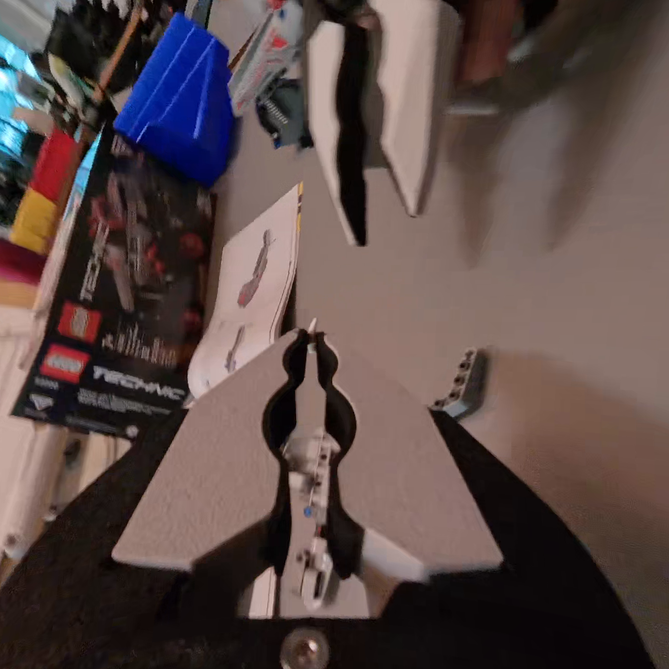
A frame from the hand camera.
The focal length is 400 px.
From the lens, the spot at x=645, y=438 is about 15cm away.
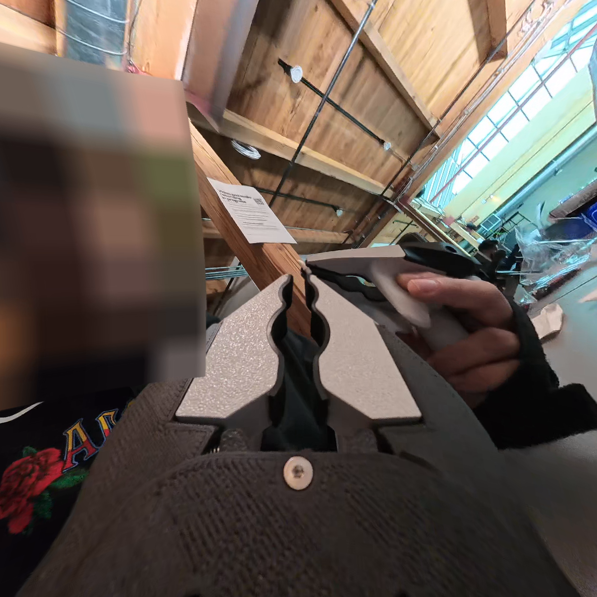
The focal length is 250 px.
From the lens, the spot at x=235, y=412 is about 6cm away.
